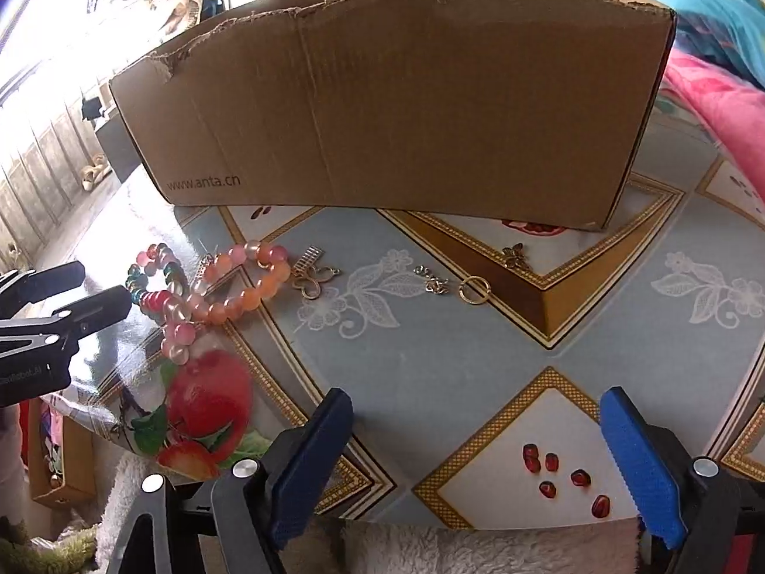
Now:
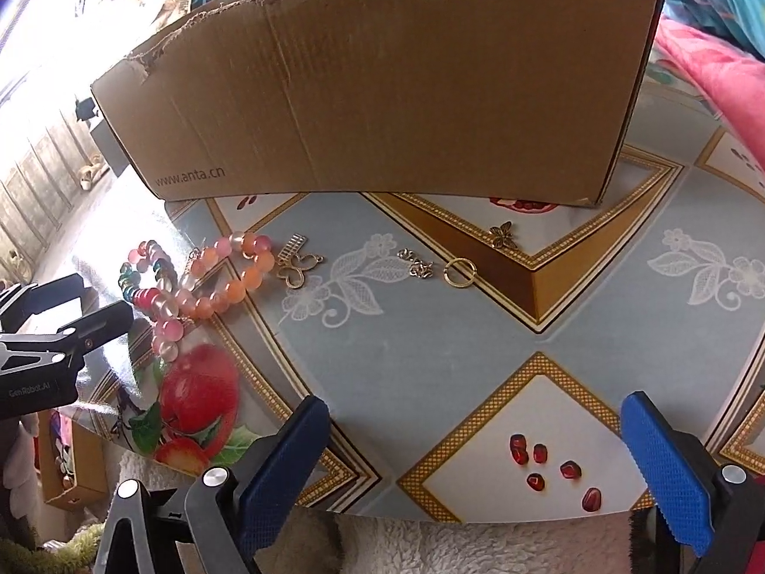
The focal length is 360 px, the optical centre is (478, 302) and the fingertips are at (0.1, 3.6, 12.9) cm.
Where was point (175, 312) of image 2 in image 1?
[188, 316]
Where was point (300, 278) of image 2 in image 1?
[316, 289]
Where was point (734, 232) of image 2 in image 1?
[733, 255]
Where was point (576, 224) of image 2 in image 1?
[584, 247]
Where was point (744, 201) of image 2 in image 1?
[742, 226]
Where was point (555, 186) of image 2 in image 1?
[566, 210]
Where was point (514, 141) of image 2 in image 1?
[533, 166]
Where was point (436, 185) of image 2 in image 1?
[452, 204]
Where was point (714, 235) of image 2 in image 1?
[714, 258]
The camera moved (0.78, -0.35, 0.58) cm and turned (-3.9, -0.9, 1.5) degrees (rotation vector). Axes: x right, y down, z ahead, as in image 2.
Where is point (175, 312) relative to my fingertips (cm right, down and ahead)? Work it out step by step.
Match in image 1: (188, 316)
Lens distortion: too large to triangulate
Depth by eye ≈ 12.9 cm
Right of the camera ≈ -14.7 cm
Down from the camera ≈ 0.5 cm
From the fingertips = (right, down, depth) − fingertips = (-14.7, 0.5, 12.9) − (0.1, 3.6, 12.9) = (-14.8, -3.1, 0.0) cm
Is that point where the fingertips would close? no
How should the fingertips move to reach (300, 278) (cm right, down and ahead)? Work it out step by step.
Match in image 1: (316, 289)
Lens distortion: too large to triangulate
Depth by eye ≈ 14.4 cm
Right of the camera ≈ -7.8 cm
Down from the camera ≈ -1.0 cm
From the fingertips = (right, down, depth) − fingertips = (-7.8, -1.0, 14.4) − (0.1, 3.6, 12.9) = (-7.9, -4.6, 1.5) cm
Is that point where the fingertips would close? no
